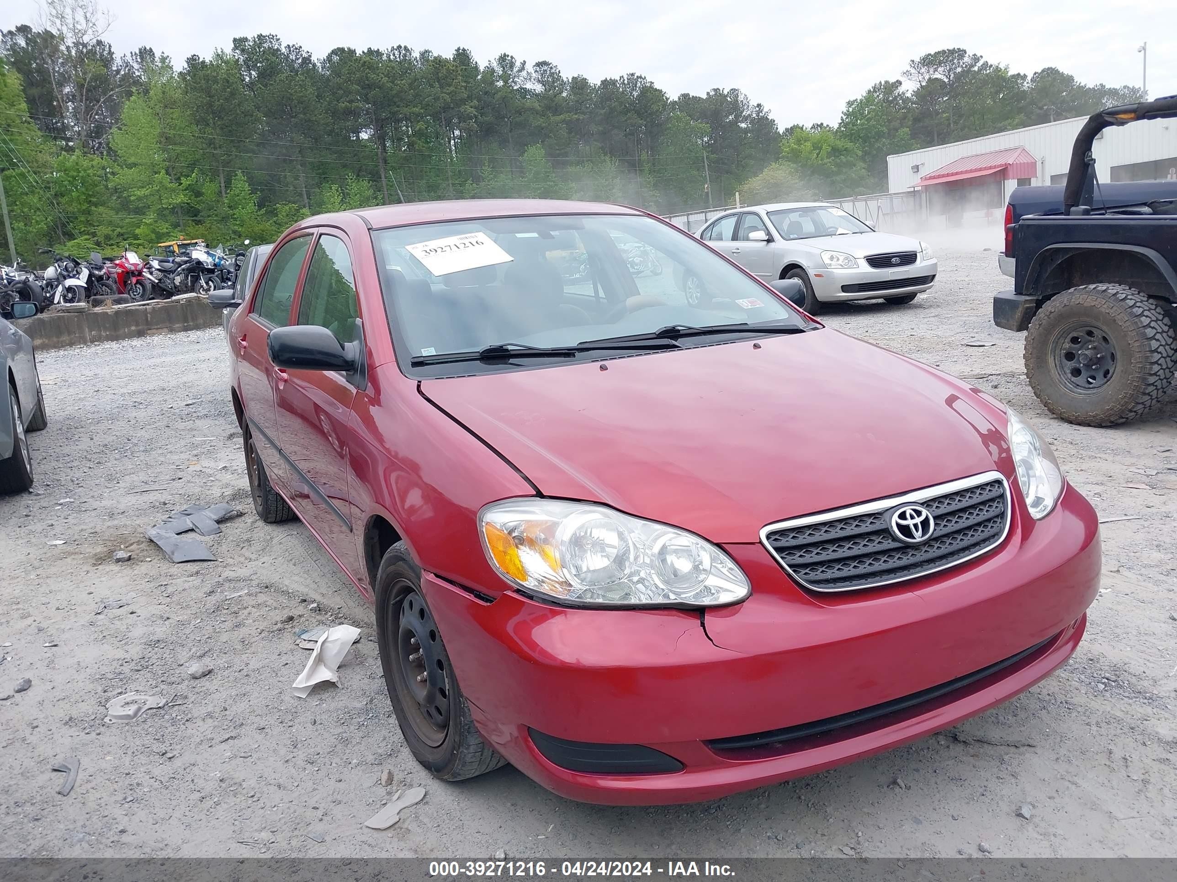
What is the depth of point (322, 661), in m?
3.35
